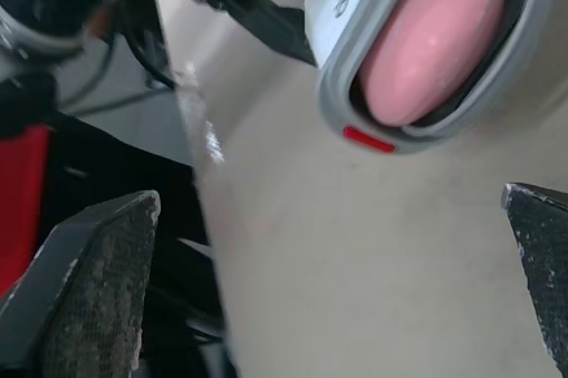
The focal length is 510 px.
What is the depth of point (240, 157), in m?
0.283
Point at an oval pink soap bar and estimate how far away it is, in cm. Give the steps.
Pixel: (433, 38)
Endpoints: (391, 12), (476, 62)
Span in the image = sqrt((476 - 391)^2 + (62 - 12)^2) = 99 px
Real span ≈ 2.4 cm
Depth = focal length * real span / span in the image = 510 * 2.4 / 99 = 12.4 cm
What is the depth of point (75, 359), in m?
0.063
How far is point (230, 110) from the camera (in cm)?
30.8
